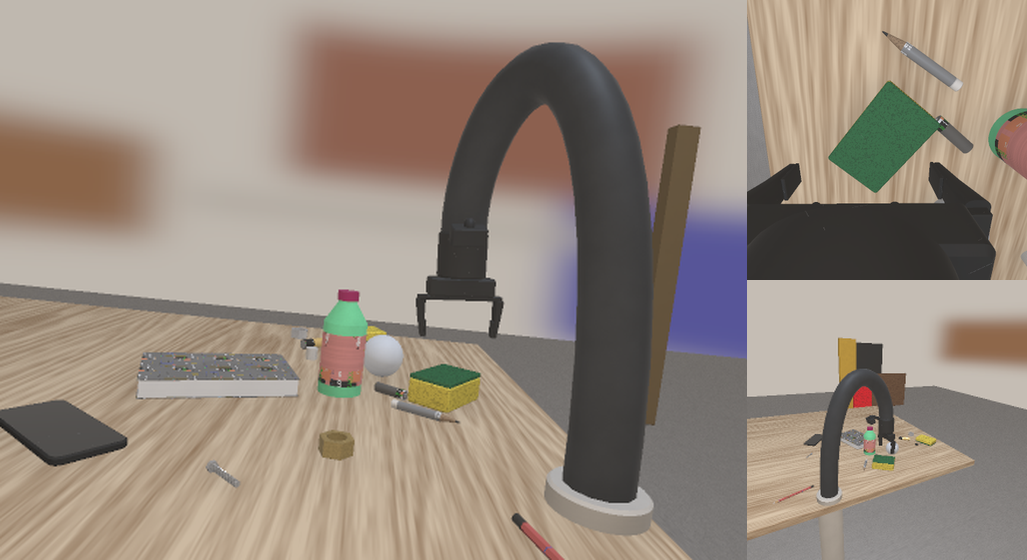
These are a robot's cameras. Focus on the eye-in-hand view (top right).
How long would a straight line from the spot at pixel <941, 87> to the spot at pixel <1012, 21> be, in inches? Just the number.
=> 3.3
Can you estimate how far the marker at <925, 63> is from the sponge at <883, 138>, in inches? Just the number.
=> 3.3
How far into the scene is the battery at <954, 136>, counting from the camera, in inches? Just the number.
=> 8.5
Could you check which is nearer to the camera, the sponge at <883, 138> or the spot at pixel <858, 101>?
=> sponge at <883, 138>
